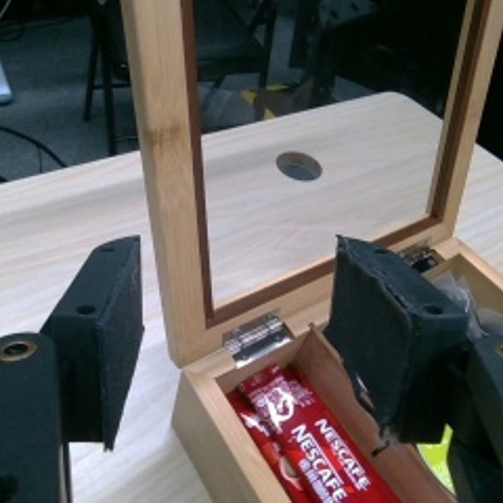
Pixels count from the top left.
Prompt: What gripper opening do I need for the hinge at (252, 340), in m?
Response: 0.018 metres

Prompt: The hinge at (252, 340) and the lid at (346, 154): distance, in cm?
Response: 11.5 centimetres

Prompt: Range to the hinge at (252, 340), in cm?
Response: 24.9 centimetres

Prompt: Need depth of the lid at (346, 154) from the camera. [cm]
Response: 25.1 centimetres

